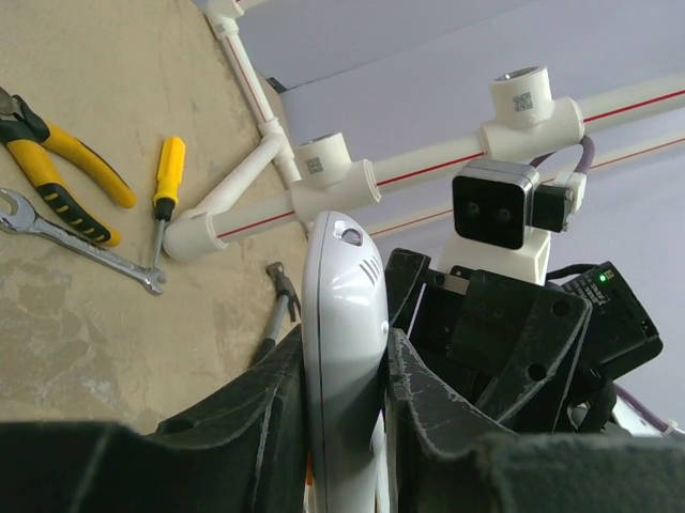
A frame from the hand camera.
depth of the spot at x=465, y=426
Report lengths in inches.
2.9
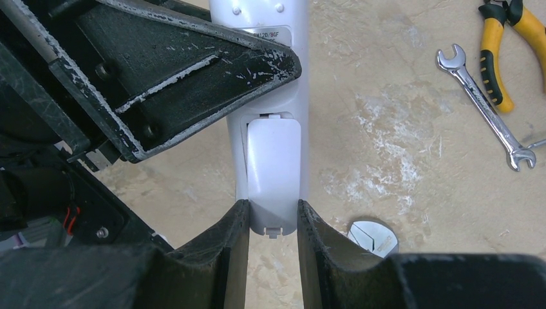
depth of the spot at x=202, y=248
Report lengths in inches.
3.2
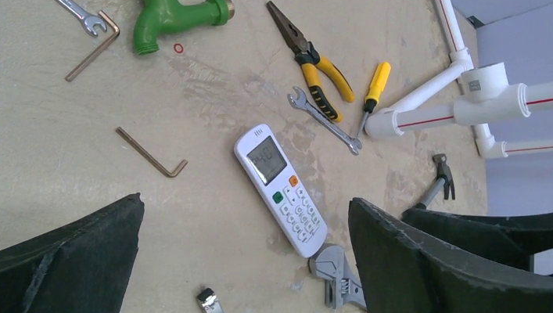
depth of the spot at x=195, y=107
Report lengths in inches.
11.9
